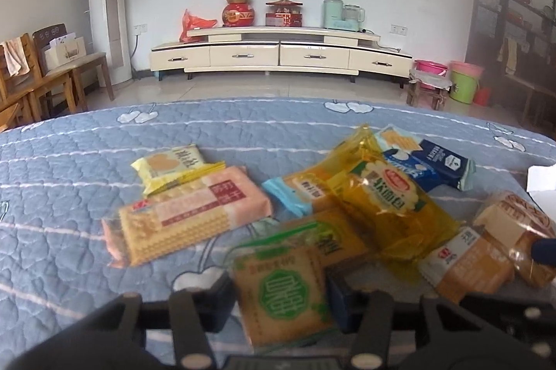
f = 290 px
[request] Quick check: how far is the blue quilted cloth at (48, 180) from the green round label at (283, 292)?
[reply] 0.305 m
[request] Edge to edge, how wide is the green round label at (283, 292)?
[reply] 0.022 m
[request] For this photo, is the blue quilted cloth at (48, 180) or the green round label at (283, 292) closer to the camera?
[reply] The green round label
